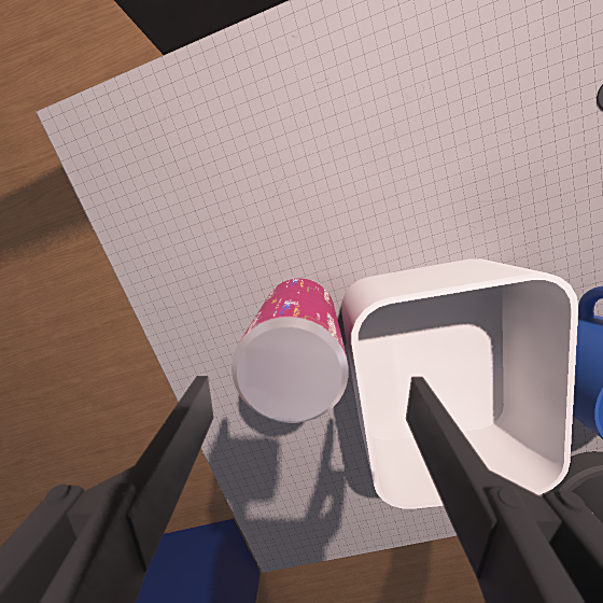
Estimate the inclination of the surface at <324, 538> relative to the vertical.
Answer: 90°.
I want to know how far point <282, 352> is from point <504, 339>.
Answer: 0.228 m.
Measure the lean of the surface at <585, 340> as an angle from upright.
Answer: 2°.
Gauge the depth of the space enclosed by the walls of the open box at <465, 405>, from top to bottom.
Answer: 0.072 m.
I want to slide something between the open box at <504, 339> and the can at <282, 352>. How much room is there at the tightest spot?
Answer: 0.007 m.
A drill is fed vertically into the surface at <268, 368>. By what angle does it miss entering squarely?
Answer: 0°.
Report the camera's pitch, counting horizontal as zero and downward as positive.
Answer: 75°.
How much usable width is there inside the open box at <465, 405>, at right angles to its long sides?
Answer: 0.139 m.
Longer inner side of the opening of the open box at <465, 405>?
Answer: 0.172 m.
